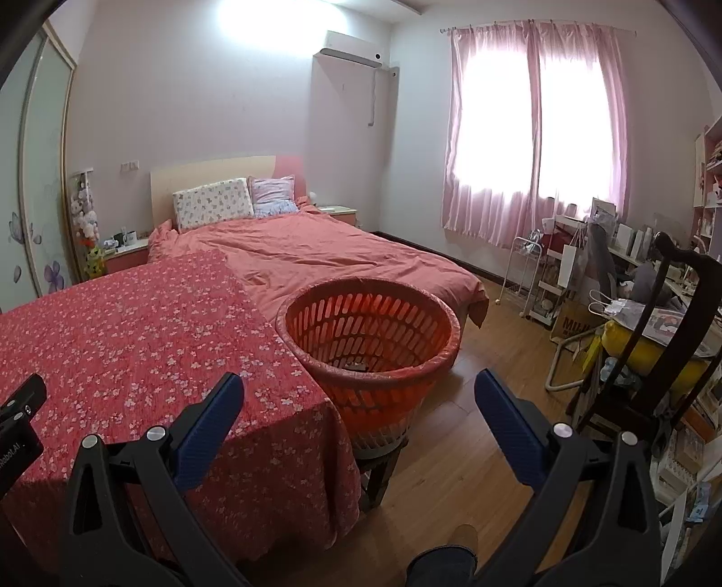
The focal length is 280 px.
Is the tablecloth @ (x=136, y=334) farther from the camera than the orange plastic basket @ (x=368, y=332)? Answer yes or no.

No.

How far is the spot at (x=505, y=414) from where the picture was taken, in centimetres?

~8.1 cm.

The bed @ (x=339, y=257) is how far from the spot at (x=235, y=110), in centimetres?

~188.2 cm.

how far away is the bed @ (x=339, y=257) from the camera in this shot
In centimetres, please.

~136.0 cm.

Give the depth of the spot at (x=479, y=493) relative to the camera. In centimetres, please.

~72.0 cm.

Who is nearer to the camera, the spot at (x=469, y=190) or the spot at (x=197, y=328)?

The spot at (x=197, y=328).

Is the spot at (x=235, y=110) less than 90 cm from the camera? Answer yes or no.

No.

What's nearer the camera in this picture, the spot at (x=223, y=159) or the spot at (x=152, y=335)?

The spot at (x=152, y=335).

